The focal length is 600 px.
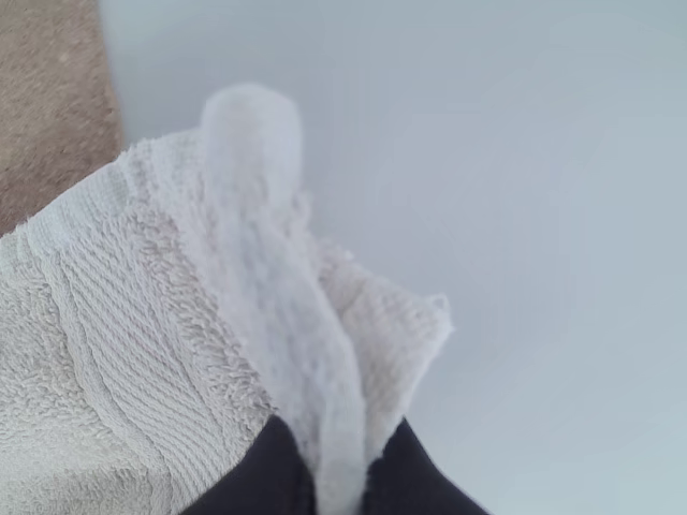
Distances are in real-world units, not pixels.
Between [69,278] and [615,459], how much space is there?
13.2cm

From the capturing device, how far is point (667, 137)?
0.111 metres

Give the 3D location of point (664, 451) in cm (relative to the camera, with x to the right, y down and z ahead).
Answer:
(8.3, 4.8, 12.9)

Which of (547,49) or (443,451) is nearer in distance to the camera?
(547,49)

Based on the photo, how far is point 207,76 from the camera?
0.114 m

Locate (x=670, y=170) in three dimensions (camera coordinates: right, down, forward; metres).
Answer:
(0.071, -0.023, 0.112)

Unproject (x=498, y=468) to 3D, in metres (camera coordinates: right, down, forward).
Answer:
(0.035, 0.048, 0.132)

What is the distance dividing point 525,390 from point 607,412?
2.4 centimetres

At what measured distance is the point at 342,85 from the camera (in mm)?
113

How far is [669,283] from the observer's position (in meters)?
0.118

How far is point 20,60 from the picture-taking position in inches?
4.38

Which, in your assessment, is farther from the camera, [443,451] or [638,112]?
[443,451]

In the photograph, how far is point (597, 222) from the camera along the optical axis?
0.117m

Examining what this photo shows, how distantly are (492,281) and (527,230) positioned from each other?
0.013m

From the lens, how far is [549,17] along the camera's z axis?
0.350ft

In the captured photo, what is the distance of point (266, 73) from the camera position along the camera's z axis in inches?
4.48

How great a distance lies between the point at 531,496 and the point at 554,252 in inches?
2.46

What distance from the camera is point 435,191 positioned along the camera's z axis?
0.386 ft

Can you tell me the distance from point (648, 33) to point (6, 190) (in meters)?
0.154

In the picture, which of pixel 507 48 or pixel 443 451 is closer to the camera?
pixel 507 48

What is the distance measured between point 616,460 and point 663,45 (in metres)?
0.102
